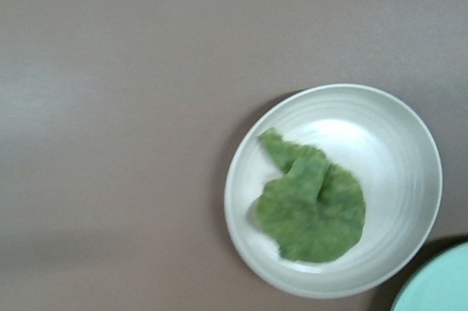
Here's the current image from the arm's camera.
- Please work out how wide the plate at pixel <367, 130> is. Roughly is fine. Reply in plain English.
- Probably around 20 cm.
